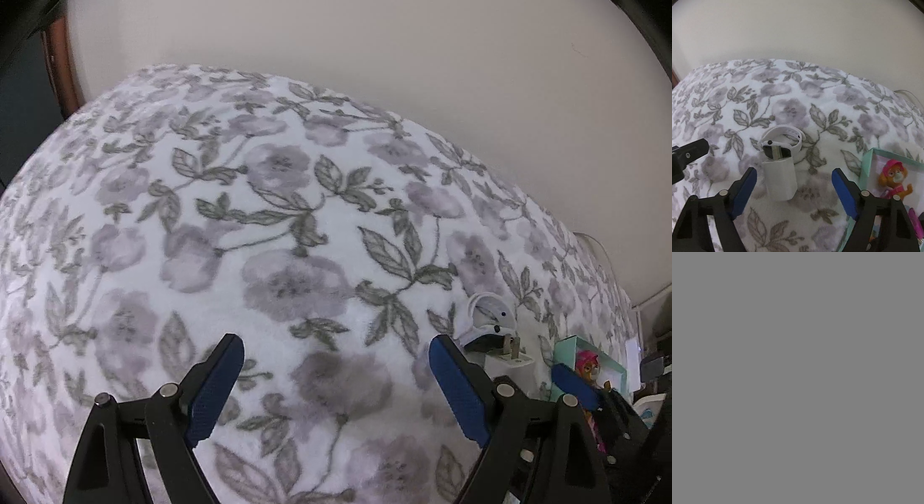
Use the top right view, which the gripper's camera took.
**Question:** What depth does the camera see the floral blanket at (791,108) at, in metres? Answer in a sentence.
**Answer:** From where the picture was taken, the floral blanket at (791,108) is about 0.214 m away.

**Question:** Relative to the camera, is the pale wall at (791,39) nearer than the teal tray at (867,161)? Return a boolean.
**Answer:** False

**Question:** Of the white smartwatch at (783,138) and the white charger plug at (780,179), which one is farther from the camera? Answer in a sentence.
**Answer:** Between the white smartwatch at (783,138) and the white charger plug at (780,179), the one that lies farther from the camera is the white smartwatch.

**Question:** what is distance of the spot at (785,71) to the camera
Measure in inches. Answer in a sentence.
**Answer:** The spot at (785,71) is at a depth of 11.2 in.

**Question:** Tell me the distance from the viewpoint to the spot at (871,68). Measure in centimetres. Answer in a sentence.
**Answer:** Looking through the camera, the spot at (871,68) is about 27.3 cm away.

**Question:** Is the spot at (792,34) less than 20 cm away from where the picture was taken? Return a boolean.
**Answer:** False

